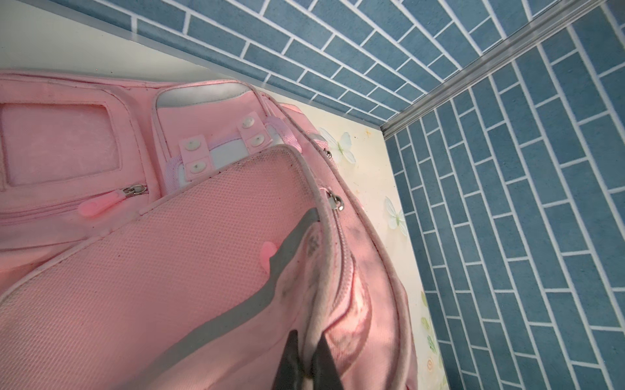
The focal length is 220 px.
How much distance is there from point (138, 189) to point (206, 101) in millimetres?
135

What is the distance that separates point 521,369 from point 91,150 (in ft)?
2.705

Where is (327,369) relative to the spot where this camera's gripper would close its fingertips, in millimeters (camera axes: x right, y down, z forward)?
(8, -4, -24)

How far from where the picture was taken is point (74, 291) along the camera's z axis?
0.544 ft

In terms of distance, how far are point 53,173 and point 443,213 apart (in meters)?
0.723

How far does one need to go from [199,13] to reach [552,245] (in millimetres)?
739

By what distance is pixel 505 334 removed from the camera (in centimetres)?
49.5

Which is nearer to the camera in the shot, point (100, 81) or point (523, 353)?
point (100, 81)

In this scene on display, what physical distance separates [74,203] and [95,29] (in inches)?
9.41

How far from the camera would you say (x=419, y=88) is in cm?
56.4

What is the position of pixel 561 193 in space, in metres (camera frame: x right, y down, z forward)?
(0.504, -0.037, 0.428)

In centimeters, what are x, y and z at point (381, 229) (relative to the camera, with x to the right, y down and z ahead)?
(18.7, 4.0, 53.4)

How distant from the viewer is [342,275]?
9.5 centimetres

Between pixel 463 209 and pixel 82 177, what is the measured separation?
0.707 meters

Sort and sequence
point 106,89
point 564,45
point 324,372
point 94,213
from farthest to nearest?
point 564,45, point 106,89, point 94,213, point 324,372

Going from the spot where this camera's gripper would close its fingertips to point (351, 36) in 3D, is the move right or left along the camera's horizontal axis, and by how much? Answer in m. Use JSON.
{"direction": "right", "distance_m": 0.085}

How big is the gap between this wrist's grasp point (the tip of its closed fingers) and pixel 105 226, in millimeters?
207

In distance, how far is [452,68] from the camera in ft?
1.694

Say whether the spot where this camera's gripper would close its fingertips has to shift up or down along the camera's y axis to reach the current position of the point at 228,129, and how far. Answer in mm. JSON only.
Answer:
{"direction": "up", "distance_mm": 144}

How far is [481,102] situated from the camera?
0.525 meters

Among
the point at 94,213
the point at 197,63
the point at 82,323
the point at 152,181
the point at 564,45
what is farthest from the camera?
the point at 564,45

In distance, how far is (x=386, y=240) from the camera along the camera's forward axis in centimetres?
53.6

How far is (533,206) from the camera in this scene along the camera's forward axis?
458 mm

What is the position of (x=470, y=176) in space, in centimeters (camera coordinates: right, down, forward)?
(41.5, -8.4, 54.5)

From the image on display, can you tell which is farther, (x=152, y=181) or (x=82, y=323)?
(x=152, y=181)

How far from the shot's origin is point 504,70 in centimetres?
49.2

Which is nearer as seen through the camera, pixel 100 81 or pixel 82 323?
pixel 82 323
